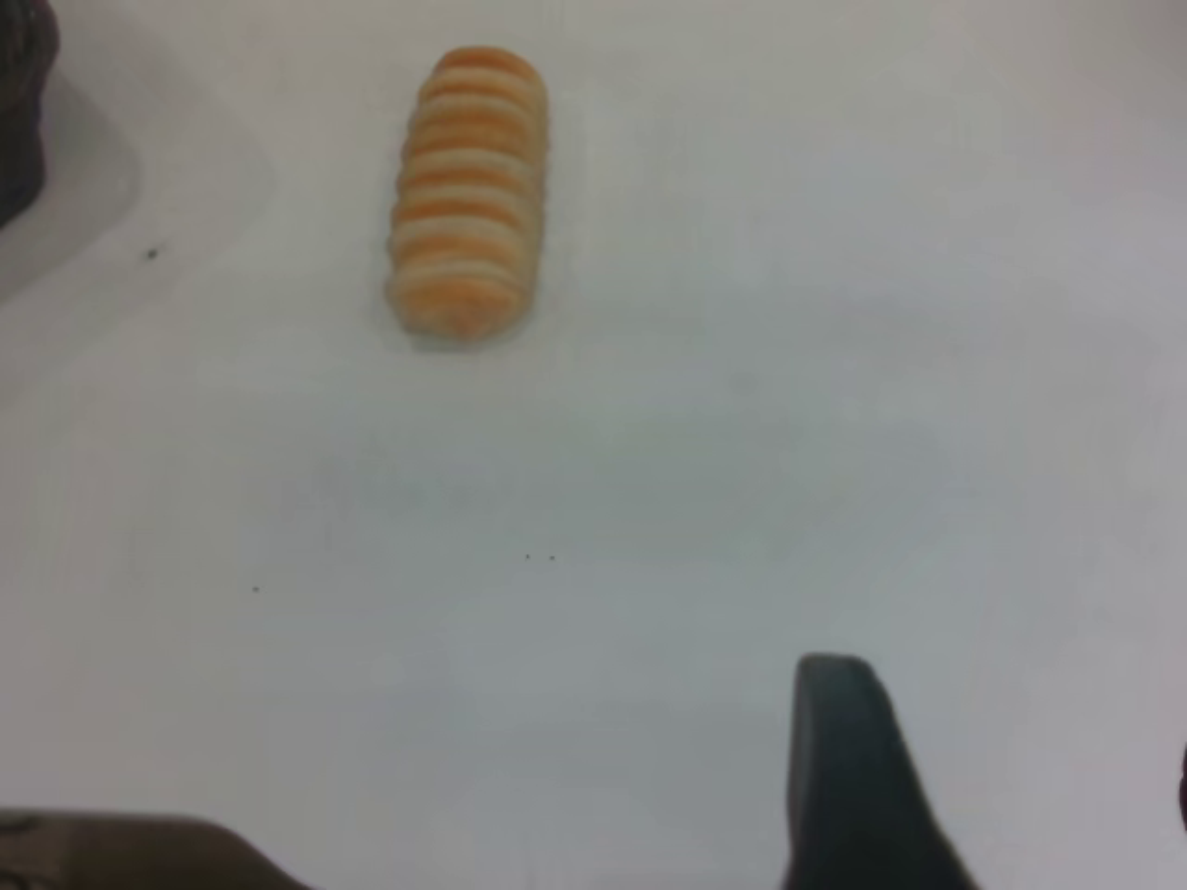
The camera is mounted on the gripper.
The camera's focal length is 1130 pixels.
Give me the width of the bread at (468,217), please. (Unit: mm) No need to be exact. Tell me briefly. Close to 62 millimeters.
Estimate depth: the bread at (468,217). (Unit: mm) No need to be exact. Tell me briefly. About 468 millimeters from the camera.
